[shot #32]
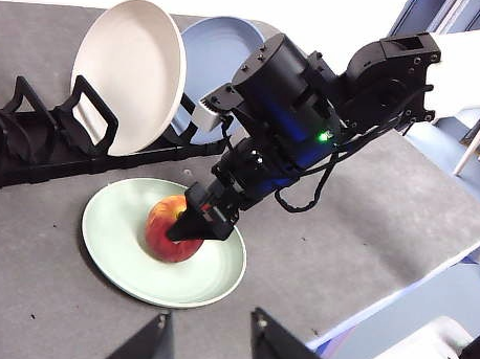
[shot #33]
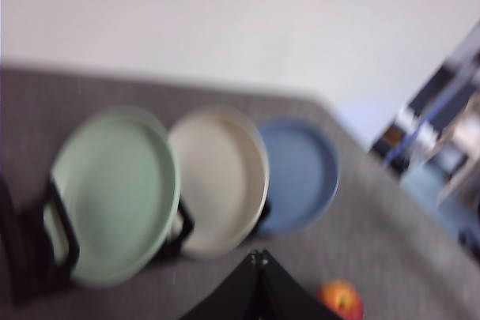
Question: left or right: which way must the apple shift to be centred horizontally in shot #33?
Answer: left

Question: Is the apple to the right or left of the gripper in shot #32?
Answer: left

